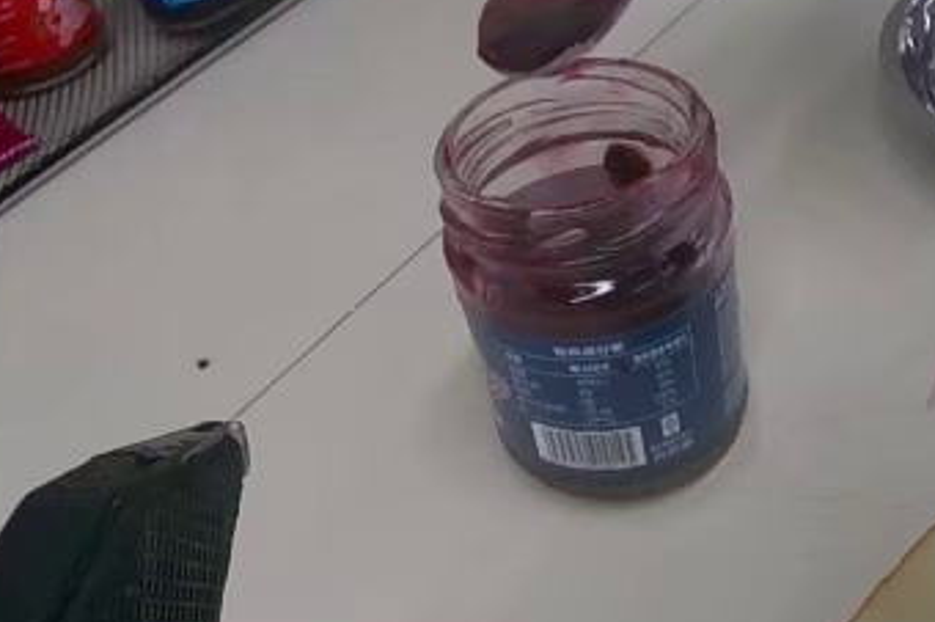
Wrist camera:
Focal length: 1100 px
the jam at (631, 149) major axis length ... 88mm
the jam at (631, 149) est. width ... 53mm
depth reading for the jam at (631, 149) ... 206mm
